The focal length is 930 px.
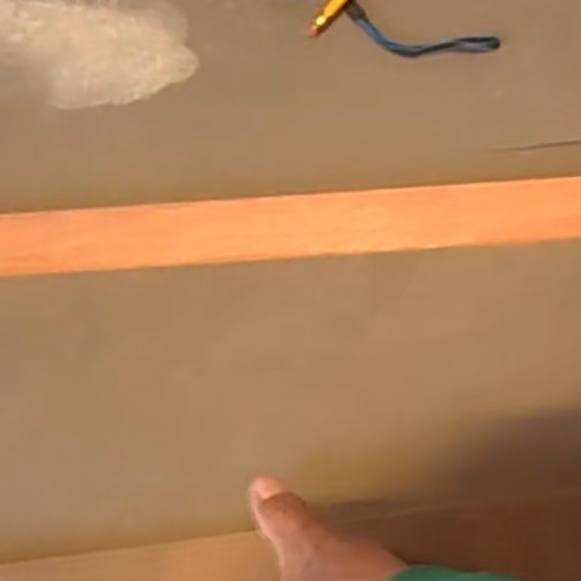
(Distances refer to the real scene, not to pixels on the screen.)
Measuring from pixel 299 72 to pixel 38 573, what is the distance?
0.345 meters

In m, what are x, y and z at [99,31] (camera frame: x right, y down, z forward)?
(-0.127, -0.175, 0.643)

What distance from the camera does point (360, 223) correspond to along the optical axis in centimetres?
55.9

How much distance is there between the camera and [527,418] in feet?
1.707

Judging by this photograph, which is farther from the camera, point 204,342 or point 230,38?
point 230,38

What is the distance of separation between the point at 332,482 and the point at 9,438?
181 millimetres

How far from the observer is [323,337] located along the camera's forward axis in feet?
1.776

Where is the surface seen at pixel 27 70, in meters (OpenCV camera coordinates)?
(-0.173, -0.146, 0.637)

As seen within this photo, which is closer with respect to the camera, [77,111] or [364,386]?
[364,386]

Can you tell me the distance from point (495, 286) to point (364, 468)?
12.9 centimetres

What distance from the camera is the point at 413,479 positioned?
51.8cm

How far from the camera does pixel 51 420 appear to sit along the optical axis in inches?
21.12

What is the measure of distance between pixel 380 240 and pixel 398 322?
2.04 inches

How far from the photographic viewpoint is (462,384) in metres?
0.528

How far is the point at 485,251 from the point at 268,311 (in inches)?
5.22

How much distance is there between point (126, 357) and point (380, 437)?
15.0cm

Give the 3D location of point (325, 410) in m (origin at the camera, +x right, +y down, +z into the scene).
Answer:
(0.020, 0.068, 0.529)

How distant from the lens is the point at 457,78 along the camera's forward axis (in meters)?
0.609

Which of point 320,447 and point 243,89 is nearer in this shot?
point 320,447

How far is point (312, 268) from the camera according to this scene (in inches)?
21.77

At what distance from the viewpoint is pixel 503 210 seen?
552 mm
